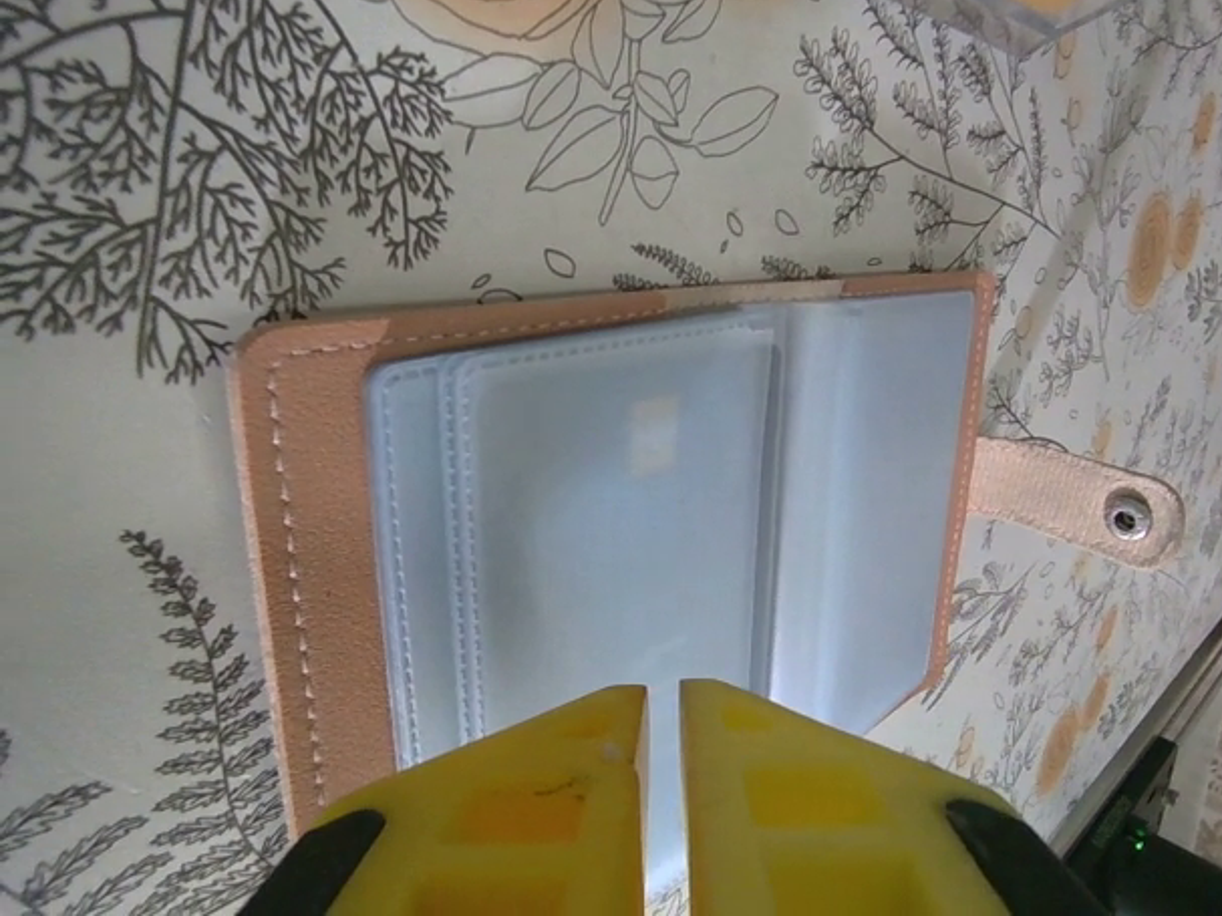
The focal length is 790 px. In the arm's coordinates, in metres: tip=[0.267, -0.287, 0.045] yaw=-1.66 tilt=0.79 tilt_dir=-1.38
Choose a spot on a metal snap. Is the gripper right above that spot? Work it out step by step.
Metal snap: at (1130, 518)
Where the gripper would land: (571, 663)
Gap right in the image ≈ 0.134 m
Gap up in the image ≈ -0.008 m (measured in the arm's xy plane; from this camera angle, the point appears above the landing spot)
Image right, in the arm's axes = (cos(yaw), sin(yaw)) = (cos(-1.66), sin(-1.66)) = (-0.089, -0.996)
Image up, in the arm's axes = (-sin(yaw), cos(yaw)) = (0.996, -0.089)
Move = gap right × image right + gap up × image up = 0.134 × (-0.089, -0.996) + (-0.008) × (0.996, -0.089) = (-0.020, -0.133) m
New position = tip + move = (0.267, -0.287) + (-0.020, -0.133) = (0.247, -0.420) m
Length of the move = √((-0.020)² + (-0.133)²) = 0.134 m
Lined up (within 0.02 m)? 0.134 ≥ 0.02, so no
